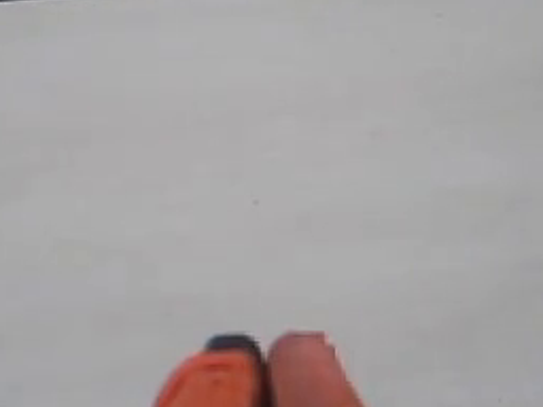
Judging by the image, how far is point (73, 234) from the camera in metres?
0.46

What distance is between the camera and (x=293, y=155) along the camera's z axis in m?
0.50

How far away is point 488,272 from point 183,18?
11.55 inches

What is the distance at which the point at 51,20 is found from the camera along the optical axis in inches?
25.28

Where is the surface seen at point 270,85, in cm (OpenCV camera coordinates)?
(-0.1, -6.3, 55.8)

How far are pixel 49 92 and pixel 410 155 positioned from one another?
0.665ft

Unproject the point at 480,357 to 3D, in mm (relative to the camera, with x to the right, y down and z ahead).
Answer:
(75, 55, 384)

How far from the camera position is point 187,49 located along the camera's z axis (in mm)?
598

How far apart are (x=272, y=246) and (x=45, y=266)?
0.10 meters

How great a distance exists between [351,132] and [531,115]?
0.09 m

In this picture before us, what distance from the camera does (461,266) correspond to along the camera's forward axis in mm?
426

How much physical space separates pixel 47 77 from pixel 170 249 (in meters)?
0.18

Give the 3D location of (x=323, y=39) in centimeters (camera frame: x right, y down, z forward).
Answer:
(3.0, -9.6, 60.3)

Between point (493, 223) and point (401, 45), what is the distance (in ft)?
0.57

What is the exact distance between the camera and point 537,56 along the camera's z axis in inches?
22.60

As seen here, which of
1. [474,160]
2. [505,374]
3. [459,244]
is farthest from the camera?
[474,160]

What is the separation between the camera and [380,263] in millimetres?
429

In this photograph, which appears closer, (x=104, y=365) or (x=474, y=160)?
(x=104, y=365)

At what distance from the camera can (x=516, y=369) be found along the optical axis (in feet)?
1.24

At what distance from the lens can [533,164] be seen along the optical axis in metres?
0.48

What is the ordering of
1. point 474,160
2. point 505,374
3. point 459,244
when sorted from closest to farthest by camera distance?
point 505,374 → point 459,244 → point 474,160

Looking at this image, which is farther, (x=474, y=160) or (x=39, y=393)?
(x=474, y=160)
